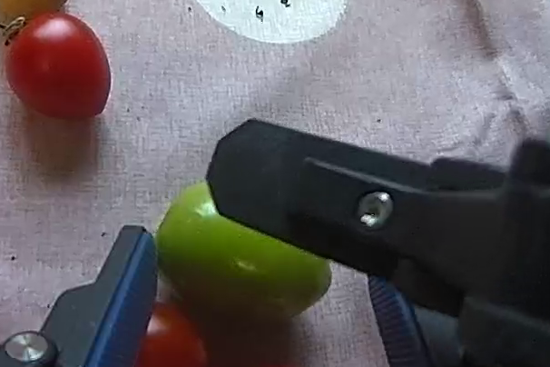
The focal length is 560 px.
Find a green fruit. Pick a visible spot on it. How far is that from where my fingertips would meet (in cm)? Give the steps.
Where the fingertips would meet: pixel (270, 247), depth ≈ 13.1 cm
Green fruit: pixel (216, 263), depth ≈ 11.9 cm
Forward = object depth − fingertip depth = 11.9 − 13.1 = -1.2 cm
Right of the fingertips ≈ -1.2 cm
Down from the fingertips ≈ 0.1 cm
Distance = √(forward² + right² + down²) = √((-1.2)² + (-1.2)² + 0.1²) = 1.7 cm
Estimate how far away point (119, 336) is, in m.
0.084
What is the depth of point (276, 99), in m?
0.180
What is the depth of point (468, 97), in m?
0.204
